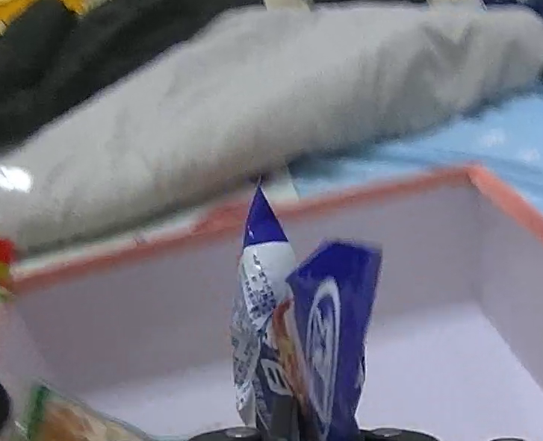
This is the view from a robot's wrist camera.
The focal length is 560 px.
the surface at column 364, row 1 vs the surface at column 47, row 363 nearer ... surface at column 47, row 363
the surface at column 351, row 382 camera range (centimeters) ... 9.5
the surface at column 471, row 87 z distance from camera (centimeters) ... 66.9
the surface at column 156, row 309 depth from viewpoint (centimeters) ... 36.4
